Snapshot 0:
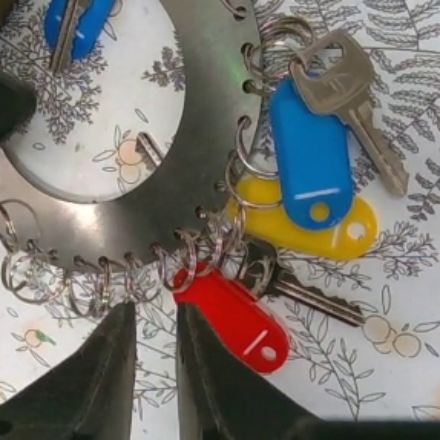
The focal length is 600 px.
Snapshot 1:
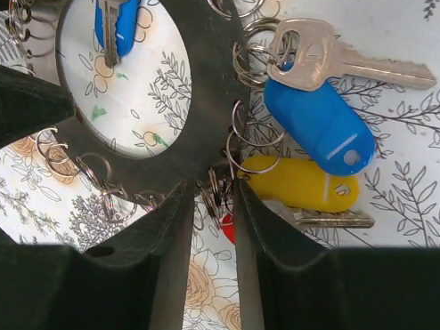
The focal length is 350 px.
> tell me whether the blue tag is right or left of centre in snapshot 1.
right
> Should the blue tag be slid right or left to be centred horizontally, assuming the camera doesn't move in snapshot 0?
left
